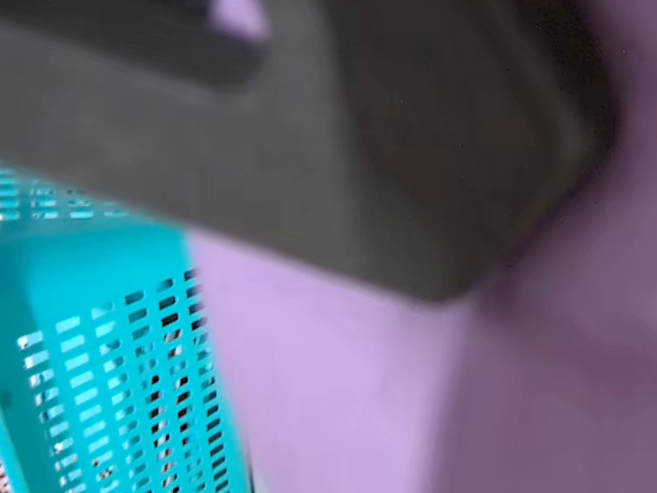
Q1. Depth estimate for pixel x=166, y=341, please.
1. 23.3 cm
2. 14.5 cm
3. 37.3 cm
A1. 3

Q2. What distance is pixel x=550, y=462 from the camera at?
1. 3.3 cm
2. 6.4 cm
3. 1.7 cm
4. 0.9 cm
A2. 2

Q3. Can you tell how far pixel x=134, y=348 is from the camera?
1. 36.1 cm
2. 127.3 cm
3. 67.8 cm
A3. 1

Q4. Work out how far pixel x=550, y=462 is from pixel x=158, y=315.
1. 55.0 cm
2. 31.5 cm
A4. 2

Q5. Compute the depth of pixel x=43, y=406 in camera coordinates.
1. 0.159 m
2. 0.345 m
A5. 2

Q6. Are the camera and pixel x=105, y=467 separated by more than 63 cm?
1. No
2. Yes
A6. 1

